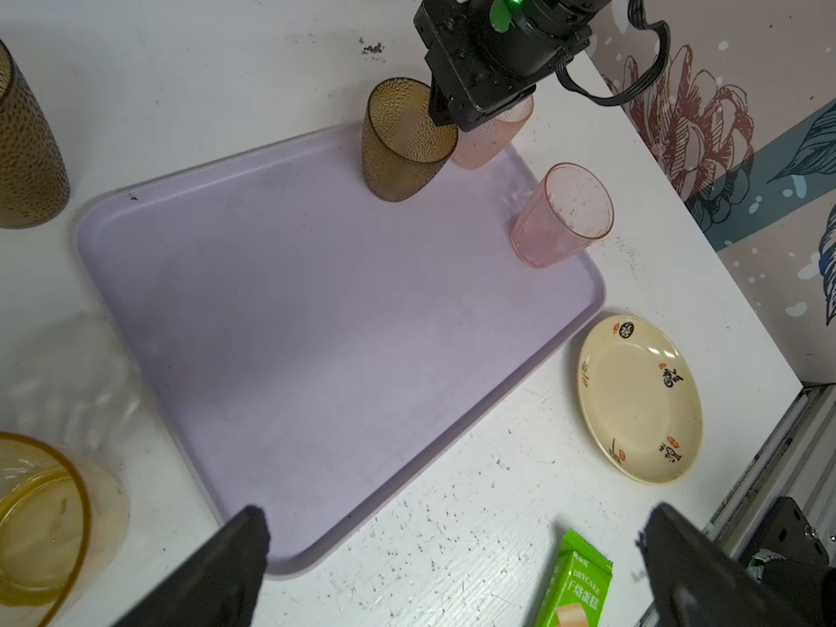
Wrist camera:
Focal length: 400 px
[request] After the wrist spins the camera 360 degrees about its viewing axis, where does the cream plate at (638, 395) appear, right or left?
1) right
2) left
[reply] 1
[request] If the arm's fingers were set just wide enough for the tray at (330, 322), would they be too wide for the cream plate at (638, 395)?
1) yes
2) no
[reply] 1
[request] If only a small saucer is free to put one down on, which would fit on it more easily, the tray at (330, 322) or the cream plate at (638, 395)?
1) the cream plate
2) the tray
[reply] 1
